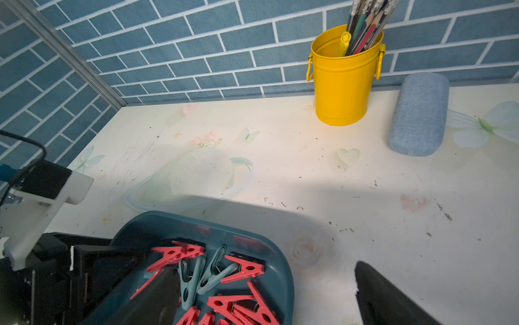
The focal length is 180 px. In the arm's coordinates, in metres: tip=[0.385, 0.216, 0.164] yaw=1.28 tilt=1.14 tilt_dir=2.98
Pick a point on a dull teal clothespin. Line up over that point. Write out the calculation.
Dull teal clothespin: pixel (211, 278)
Where the gripper would land: (288, 293)
Gap right in the picture ~ -0.106 m
Gap up in the picture ~ 0.022 m
Picture right, in the arm's axes = (cos(yaw), sin(yaw)) = (cos(1.28), sin(1.28)) = (0.287, 0.958)
Picture up, in the arm's axes = (-sin(yaw), cos(yaw)) = (-0.958, 0.287)
Move = gap right * picture right + gap up * picture up = -0.106 * (0.287, 0.958) + 0.022 * (-0.958, 0.287) = (-0.051, -0.095) m
Target = tip + move = (0.385, 0.216) + (-0.051, -0.095) = (0.334, 0.121) m
Length of the move = sqrt((-0.051)**2 + (-0.095)**2) = 0.108 m
Lined up before moving (within 0.02 m)? 0.108 >= 0.02, so no
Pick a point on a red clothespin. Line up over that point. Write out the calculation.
Red clothespin: pixel (251, 269)
Where the gripper would land: (288, 293)
Gap right in the picture ~ -0.055 m
Gap up in the picture ~ 0.031 m
Picture right, in the arm's axes = (cos(yaw), sin(yaw)) = (cos(1.28), sin(1.28)) = (0.287, 0.958)
Picture up, in the arm's axes = (-sin(yaw), cos(yaw)) = (-0.958, 0.287)
Move = gap right * picture right + gap up * picture up = -0.055 * (0.287, 0.958) + 0.031 * (-0.958, 0.287) = (-0.045, -0.044) m
Target = tip + move = (0.385, 0.216) + (-0.045, -0.044) = (0.340, 0.172) m
Length of the move = sqrt((-0.045)**2 + (-0.044)**2) = 0.063 m
Lined up before moving (within 0.02 m)? 0.063 >= 0.02, so no
